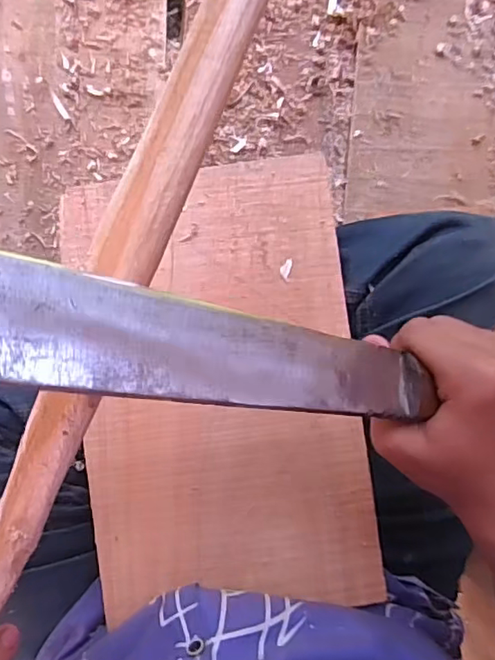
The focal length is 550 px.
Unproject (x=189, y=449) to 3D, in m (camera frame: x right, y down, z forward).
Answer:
(-0.043, 0.087, 0.389)

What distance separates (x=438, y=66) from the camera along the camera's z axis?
0.59 m

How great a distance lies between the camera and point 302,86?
0.58 meters

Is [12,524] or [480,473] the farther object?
[480,473]

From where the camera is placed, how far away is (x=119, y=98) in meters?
0.55

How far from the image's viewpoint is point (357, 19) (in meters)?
0.58

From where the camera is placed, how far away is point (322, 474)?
0.40 m

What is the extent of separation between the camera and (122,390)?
0.603ft

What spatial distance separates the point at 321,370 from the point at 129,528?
0.22 meters

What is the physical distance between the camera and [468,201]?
0.61 meters

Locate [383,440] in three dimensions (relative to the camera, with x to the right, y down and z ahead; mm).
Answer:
(67, 58, 291)

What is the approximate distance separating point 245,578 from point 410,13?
540mm

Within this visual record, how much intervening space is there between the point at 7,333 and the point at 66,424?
6.1 cm

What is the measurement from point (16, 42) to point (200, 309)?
1.505ft

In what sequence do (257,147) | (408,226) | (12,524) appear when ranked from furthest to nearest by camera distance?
(257,147), (408,226), (12,524)

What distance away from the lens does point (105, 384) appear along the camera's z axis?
18.1 centimetres

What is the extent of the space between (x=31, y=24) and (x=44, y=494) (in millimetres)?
489

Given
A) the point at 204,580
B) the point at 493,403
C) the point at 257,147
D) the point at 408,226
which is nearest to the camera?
the point at 493,403

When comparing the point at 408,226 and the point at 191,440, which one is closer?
the point at 191,440

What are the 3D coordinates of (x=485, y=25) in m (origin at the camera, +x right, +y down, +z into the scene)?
(0.222, -0.288, 0.600)

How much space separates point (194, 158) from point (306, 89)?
429 mm

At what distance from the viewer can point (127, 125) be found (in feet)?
1.82

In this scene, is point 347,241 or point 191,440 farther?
point 347,241
